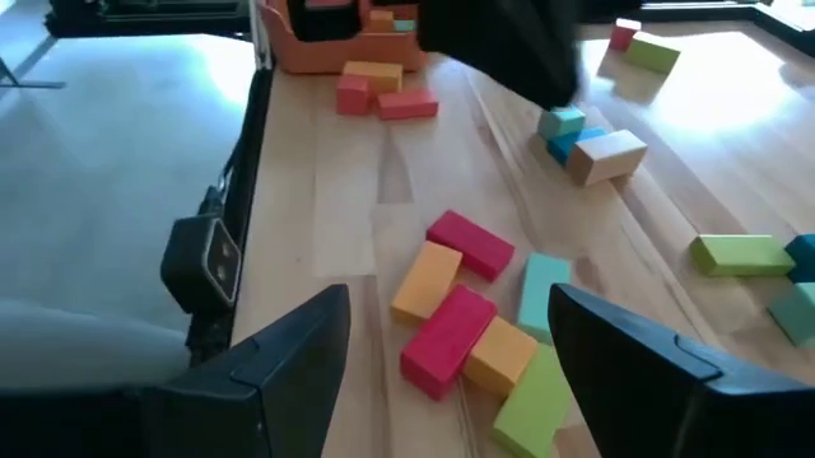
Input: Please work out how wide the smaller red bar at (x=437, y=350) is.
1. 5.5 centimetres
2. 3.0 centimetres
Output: 2. 3.0 centimetres
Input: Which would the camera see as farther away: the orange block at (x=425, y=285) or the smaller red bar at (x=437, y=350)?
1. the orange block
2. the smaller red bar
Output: 1. the orange block
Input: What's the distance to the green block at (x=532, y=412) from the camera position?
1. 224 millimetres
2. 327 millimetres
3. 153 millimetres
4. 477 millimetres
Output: 1. 224 millimetres
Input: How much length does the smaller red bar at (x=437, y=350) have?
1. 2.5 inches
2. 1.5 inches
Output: 1. 2.5 inches
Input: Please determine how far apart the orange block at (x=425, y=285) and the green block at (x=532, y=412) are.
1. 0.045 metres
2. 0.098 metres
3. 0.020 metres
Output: 2. 0.098 metres
